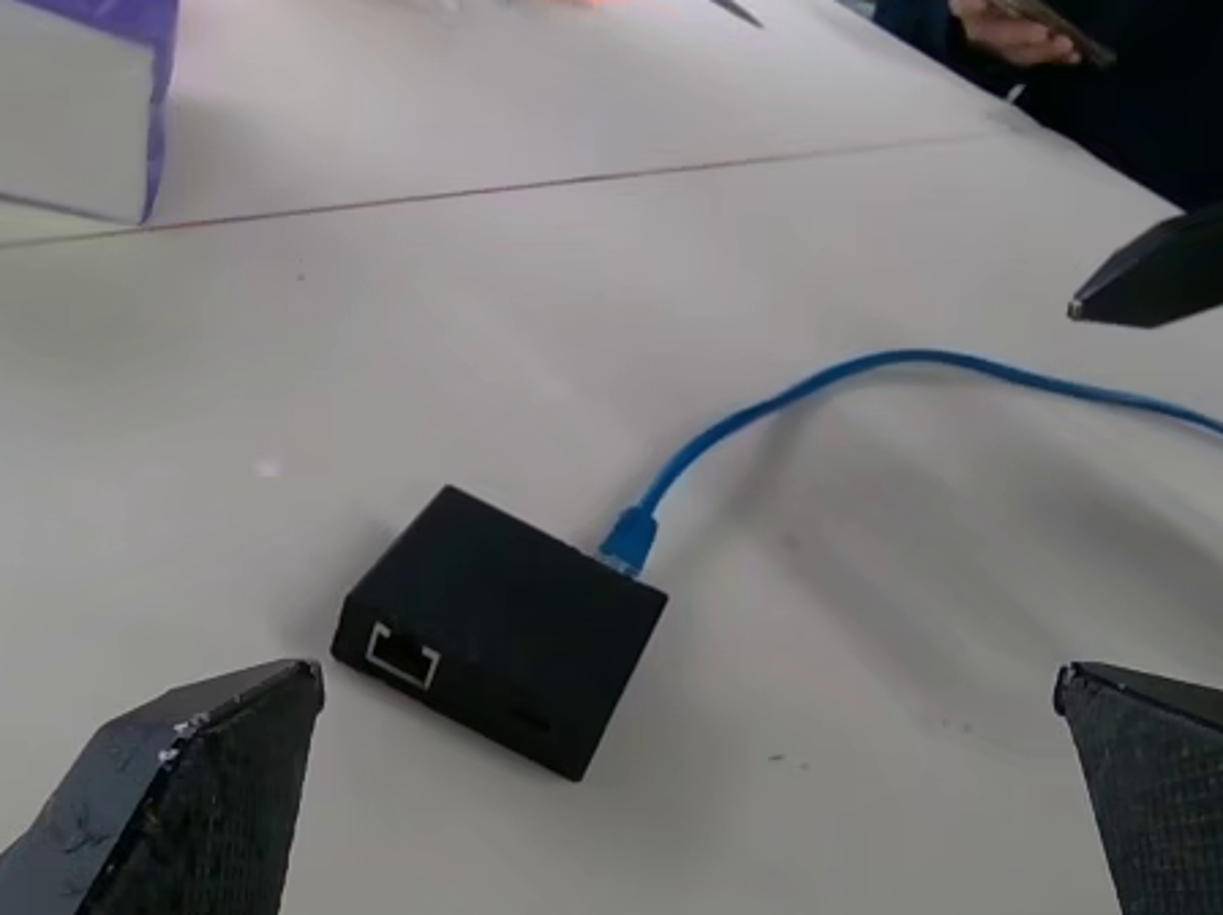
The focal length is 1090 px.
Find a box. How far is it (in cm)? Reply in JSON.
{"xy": [502, 633], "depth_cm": 20.7}
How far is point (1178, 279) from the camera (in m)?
0.286
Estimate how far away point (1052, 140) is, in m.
0.766
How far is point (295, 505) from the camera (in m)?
0.239
